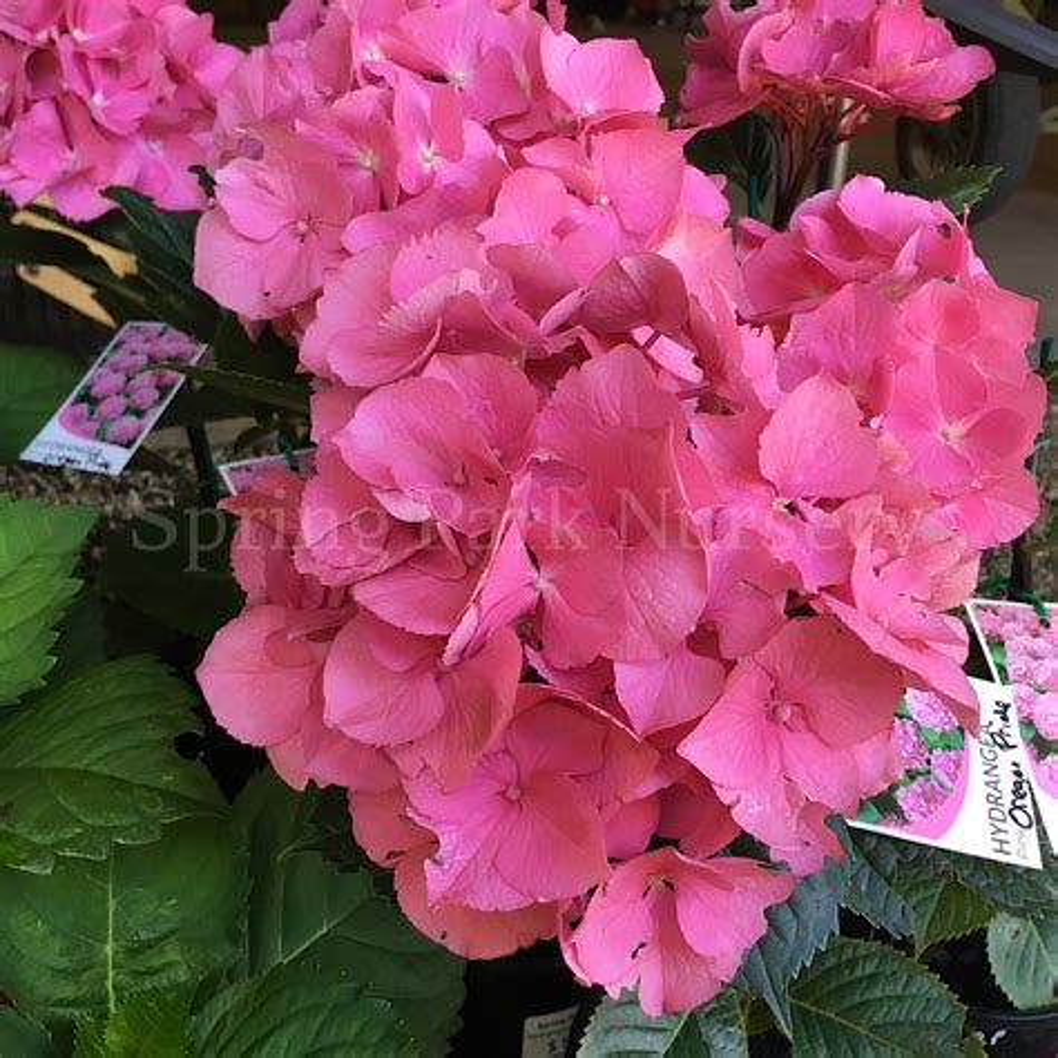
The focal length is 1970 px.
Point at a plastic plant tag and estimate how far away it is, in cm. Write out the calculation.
Pixel: (958, 782)
Edge pixels: (909, 690), (1005, 862)
Size in pixels = √((1005 − 909)² + (862 − 690)²) = 197 px
Physical size ≈ 5.7 cm
Distance from the camera = focal length × physical size ÷ size in pixels = 1970 × 5.7 ÷ 197 = 57.0 cm
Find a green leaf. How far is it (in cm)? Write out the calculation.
Pixel: (338, 920)
Edge pixels: (237, 818), (451, 1032)
Size in pixels = √((451 − 237)² + (1032 − 818)²) = 303 px
Physical size ≈ 10.5 cm
Distance from the camera = focal length × physical size ÷ size in pixels = 1970 × 10.5 ÷ 303 = 68.3 cm
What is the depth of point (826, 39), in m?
0.645
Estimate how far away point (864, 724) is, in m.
0.480
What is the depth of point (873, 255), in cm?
56.7
